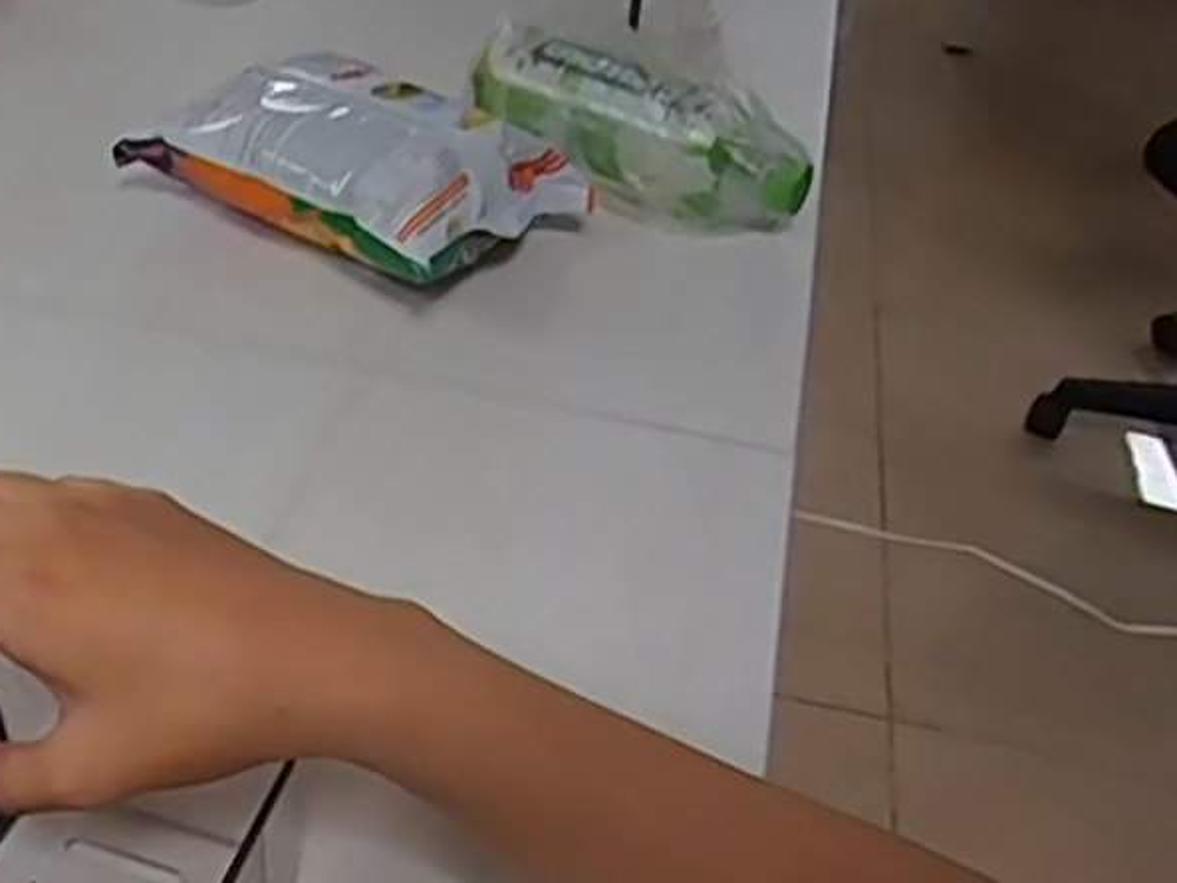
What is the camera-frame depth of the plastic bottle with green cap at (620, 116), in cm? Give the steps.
Edge pixels: (472, 68), (810, 192)
Real size across the view ≈ 19.5 cm
Apparent size = √((810 − 472)² + (192 − 68)²) = 360 px
Focal length ≈ 1320 px
Distance from the camera = focal length × real size ÷ apparent size = 1320 × 19.5 ÷ 360 = 71.5 cm
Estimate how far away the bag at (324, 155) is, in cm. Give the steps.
Edge pixels: (114, 146), (592, 206)
Real size across the view ≈ 25.1 cm
Apparent size = √((592 − 114)² + (206 − 146)²) = 482 px
Distance from the camera = focal length × real size ÷ apparent size = 1320 × 25.1 ÷ 482 = 68.7 cm
